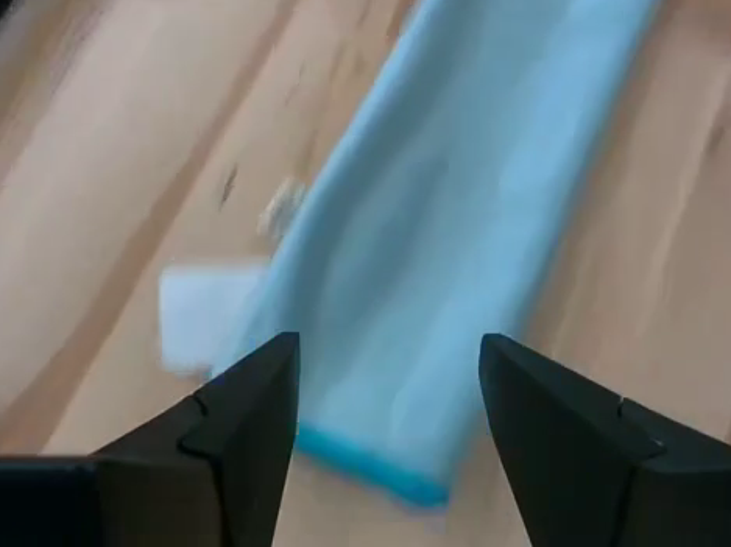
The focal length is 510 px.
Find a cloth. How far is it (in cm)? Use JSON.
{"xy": [409, 265], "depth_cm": 18.5}
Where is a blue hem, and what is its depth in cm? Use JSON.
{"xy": [346, 458], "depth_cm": 17.1}
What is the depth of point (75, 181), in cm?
18.0
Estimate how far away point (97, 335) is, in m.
0.172
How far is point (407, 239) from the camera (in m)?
0.186
